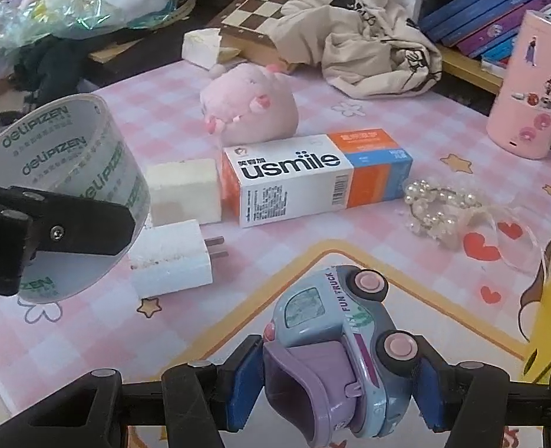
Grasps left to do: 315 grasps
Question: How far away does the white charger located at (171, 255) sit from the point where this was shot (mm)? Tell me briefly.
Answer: About 268mm from the camera.

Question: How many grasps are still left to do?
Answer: There are 315 grasps left to do.

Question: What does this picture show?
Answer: It shows a gripper closing around a shiny blue and purple object on a pink patterned table cluttered with small household items.

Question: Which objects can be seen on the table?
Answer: There is a usmile box, a pink plush toy, a white plug charger, a string of pearly beads, a beige cloth and a shiny blue and purple object near the gripper.

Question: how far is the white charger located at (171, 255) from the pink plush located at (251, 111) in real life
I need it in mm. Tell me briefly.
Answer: They're about 123mm apart.

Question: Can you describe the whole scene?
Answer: A robot gripper reaches over a table with a pink cover decorated with stars and hearts. Its dark fingers are around a glossy blue and purple object, while a usmile box, a pink plush toy, a white charger and some beads lie beyond it. A crumpled beige cloth and other items sit towards the back.

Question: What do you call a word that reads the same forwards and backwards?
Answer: It is called a palindrome.

